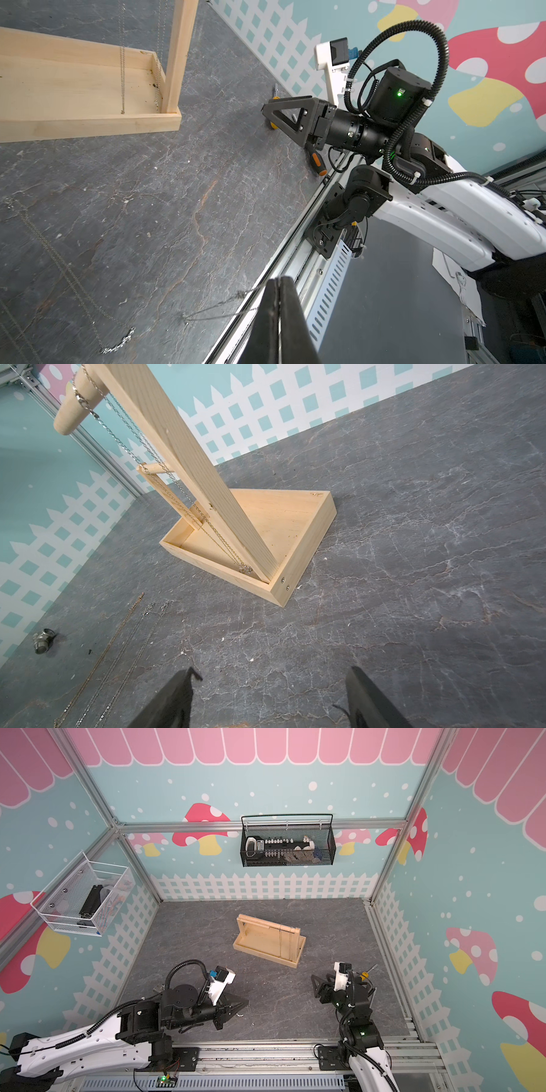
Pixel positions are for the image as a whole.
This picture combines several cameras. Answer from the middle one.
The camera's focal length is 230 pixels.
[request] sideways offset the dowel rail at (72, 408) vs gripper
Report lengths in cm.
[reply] left: 17.4
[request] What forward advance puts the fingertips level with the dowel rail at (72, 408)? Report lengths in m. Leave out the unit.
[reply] 0.168
